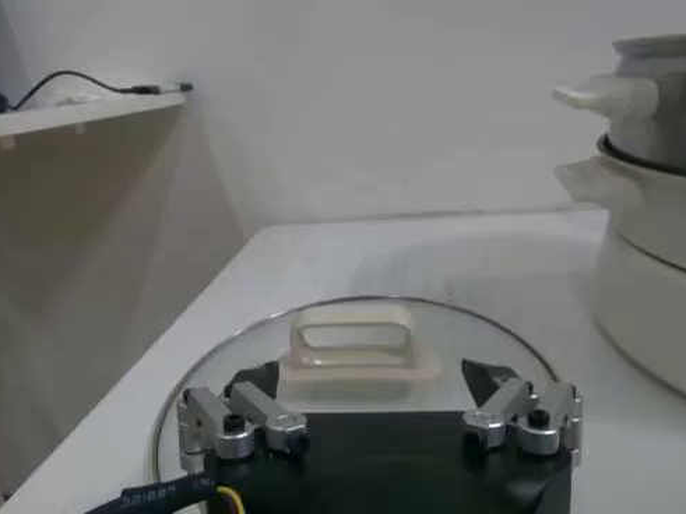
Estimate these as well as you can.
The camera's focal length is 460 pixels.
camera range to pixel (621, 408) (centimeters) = 29.2
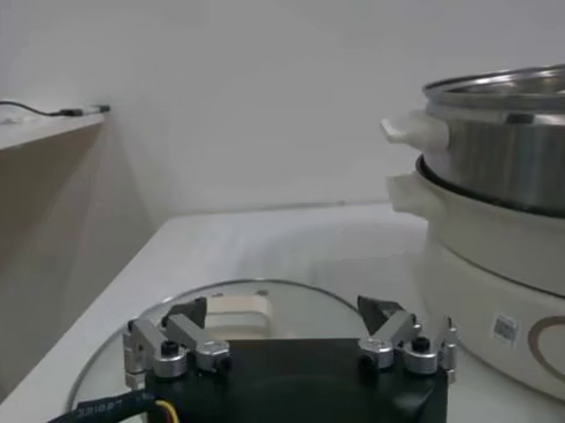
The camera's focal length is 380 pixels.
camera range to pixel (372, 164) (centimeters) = 68.1
